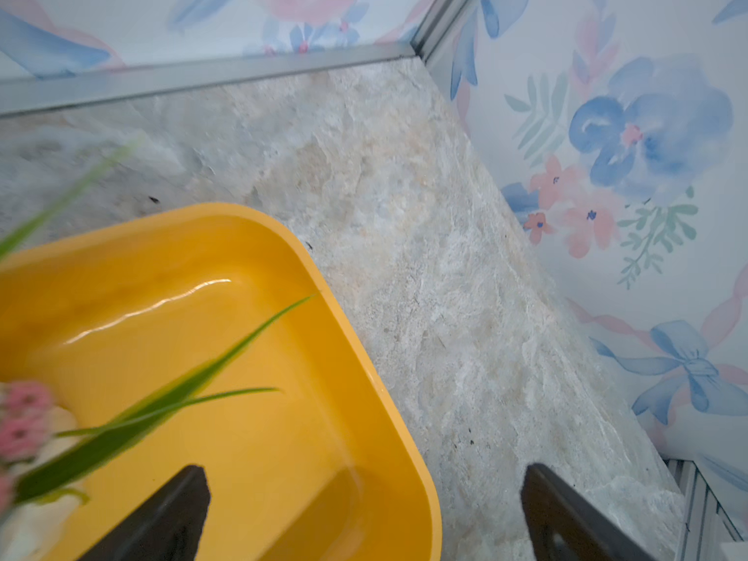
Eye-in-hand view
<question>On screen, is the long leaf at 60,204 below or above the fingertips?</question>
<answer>above</answer>
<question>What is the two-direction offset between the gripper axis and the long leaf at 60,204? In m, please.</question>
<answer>0.199m left and 0.038m up</answer>
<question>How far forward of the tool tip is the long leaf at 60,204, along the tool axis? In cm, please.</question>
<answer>15.3cm</answer>
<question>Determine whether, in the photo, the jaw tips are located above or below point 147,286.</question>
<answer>below</answer>
